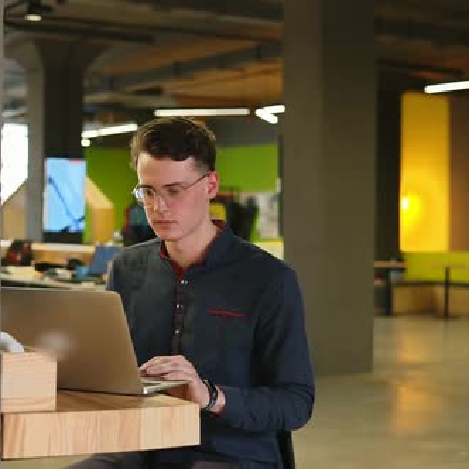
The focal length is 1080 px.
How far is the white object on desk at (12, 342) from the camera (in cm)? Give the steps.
Endpoints: (0, 347), (24, 347)
Physical size ~ 4.3 cm
Size in pixels = 24 - 0 = 24 px
Depth = focal length * physical size / size in pixels = 1080 * 4.3 / 24 = 193.5 cm
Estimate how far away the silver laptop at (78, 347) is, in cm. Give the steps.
Endpoints: (0, 289), (176, 385)
Physical size ~ 40.1 cm
Size in pixels = sqrt((176 - 0)**2 + (385 - 289)**2) = 200 px
Depth = focal length * physical size / size in pixels = 1080 * 40.1 / 200 = 216.5 cm
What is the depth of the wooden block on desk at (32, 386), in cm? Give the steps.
Endpoints: (28, 350), (28, 411)
Physical size ~ 10.6 cm
Size in pixels = 411 - 350 = 61 px
Depth = focal length * physical size / size in pixels = 1080 * 10.6 / 61 = 187.7 cm
